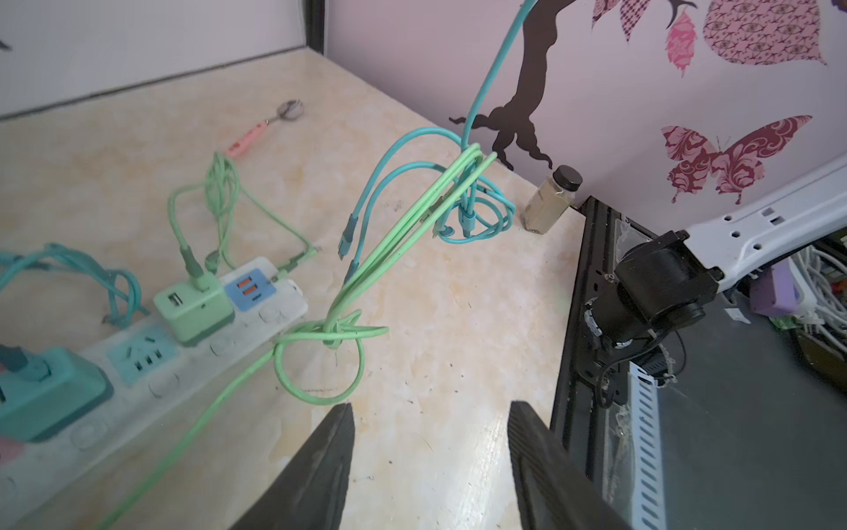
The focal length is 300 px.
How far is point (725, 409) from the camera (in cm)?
41.6
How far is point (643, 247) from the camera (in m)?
0.339
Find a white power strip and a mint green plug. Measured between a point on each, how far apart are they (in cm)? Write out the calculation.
White power strip: pixel (113, 420), depth ~ 20.2 cm
Mint green plug: pixel (195, 310), depth ~ 22.1 cm
Gap in the image plane ~ 7.9 cm
Depth gap = 22.1 - 20.2 = 1.9 cm
Total distance = sqrt(gap in the image plane**2 + depth gap**2) = sqrt(7.9**2 + 1.9**2) = 8.1 cm
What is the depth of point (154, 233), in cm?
31.8
